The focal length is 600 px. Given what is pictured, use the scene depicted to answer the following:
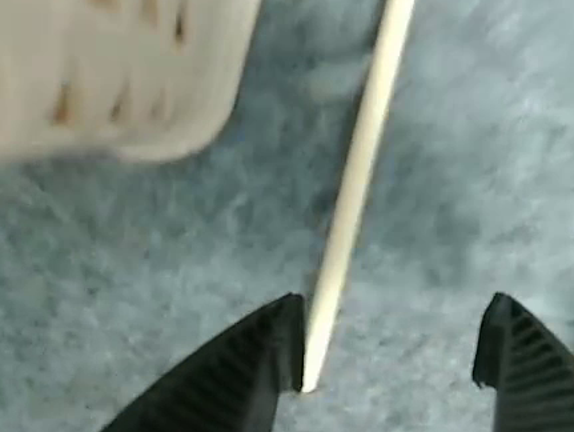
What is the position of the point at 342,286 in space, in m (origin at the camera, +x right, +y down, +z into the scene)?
(0.013, 0.016, 0.134)

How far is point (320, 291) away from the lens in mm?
135

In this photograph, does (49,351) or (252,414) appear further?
(49,351)

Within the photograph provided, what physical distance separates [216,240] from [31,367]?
0.178 ft

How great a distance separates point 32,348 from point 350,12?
0.106m

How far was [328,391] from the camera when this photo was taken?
0.138 m

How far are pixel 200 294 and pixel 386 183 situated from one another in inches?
1.94

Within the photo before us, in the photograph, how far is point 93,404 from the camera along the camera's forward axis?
147mm

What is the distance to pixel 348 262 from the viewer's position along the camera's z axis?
13.4 cm

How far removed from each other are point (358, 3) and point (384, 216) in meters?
0.046

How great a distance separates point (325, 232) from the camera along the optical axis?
0.134 m

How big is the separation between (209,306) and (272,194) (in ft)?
0.097

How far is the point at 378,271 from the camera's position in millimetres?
133

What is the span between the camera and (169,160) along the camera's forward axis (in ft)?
0.448

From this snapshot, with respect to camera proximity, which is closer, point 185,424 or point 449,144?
point 185,424

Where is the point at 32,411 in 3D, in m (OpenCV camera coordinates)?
(-0.060, 0.046, 0.150)

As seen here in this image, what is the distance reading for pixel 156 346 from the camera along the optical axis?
0.469ft

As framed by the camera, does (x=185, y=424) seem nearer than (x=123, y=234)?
Yes

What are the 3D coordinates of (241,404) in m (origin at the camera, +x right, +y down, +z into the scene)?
(-0.007, 0.030, 0.097)

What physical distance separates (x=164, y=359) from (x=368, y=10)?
3.58 inches

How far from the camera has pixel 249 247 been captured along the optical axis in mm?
136
